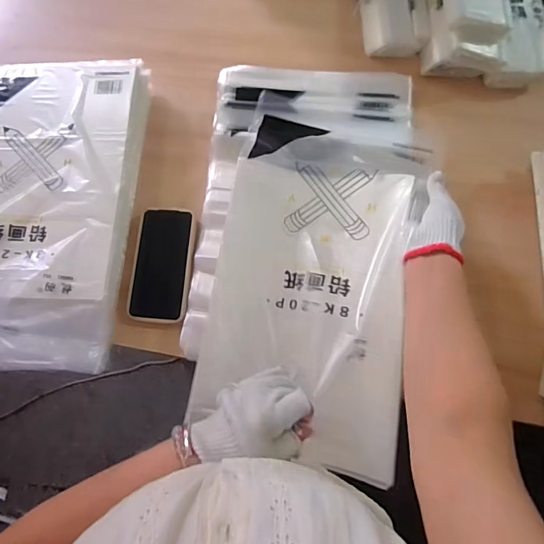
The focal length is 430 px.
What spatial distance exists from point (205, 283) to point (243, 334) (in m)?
0.108

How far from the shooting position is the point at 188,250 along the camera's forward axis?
2.036ft

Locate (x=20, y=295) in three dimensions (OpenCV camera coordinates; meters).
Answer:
(-0.328, 0.030, 0.539)

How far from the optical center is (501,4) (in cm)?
59.7

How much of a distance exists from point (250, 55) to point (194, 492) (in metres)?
0.680

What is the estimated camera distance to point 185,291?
609 mm

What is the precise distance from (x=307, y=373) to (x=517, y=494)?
0.215 metres

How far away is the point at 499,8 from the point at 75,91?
2.077 ft

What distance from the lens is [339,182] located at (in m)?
0.572

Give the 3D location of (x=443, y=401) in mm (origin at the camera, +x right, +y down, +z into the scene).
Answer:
(152, 113, 419)

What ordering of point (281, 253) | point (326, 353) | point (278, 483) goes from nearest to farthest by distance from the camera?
point (278, 483)
point (326, 353)
point (281, 253)

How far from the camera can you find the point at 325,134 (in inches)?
25.25

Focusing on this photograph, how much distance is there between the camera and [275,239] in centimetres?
57.2

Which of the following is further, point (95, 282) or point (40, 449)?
point (40, 449)

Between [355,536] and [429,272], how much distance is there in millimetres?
285

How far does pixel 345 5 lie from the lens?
715mm

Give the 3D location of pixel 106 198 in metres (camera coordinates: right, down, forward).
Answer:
(-0.233, -0.104, 0.575)

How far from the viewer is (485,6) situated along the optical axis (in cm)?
59.0

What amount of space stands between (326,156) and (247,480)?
1.372ft

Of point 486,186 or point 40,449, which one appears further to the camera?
point 40,449

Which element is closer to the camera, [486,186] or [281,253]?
[281,253]

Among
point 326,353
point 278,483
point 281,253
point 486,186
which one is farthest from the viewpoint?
point 486,186

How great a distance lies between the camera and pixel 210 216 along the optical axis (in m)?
0.634
